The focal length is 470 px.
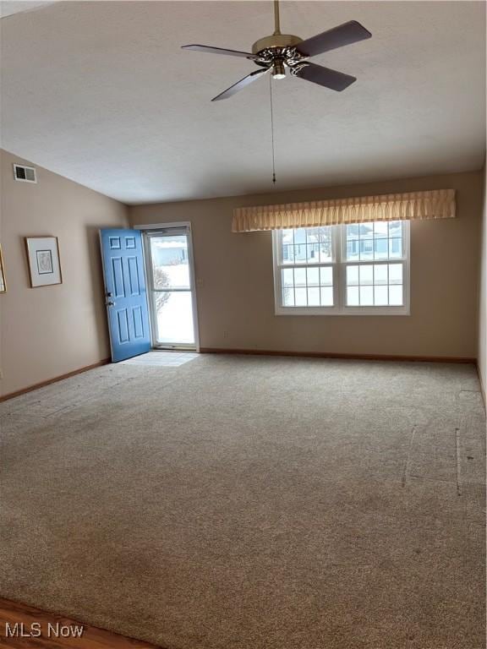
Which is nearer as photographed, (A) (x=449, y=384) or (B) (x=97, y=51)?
(B) (x=97, y=51)

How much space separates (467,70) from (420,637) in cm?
363

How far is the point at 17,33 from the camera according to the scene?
3.22 m

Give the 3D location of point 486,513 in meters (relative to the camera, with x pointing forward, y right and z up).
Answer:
(2.62, 1.37, -1.06)

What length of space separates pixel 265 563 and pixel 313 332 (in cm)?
440

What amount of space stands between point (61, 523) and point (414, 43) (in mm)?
3826

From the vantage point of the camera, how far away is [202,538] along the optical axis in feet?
8.40

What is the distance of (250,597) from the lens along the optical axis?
2.11m

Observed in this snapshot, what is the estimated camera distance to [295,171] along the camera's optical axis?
5676 mm

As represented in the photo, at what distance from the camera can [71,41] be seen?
10.8 ft

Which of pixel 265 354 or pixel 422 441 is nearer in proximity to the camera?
pixel 422 441

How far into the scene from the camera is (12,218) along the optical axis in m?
5.29

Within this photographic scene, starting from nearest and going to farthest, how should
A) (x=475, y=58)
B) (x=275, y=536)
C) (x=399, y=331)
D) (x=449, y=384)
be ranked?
(x=275, y=536) < (x=475, y=58) < (x=449, y=384) < (x=399, y=331)

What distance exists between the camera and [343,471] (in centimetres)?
320

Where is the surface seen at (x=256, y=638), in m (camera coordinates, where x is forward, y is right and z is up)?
(1.88, 0.05, -1.27)

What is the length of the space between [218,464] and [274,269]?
3.68 meters

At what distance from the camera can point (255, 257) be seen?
21.8 feet

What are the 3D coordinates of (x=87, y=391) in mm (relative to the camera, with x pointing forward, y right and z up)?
(5449, -1827, -787)

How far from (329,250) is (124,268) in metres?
3.01

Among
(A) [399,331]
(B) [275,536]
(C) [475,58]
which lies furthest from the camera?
(A) [399,331]

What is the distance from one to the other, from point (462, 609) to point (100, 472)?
8.00ft

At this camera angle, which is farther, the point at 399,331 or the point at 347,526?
the point at 399,331

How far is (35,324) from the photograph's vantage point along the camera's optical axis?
5.62m
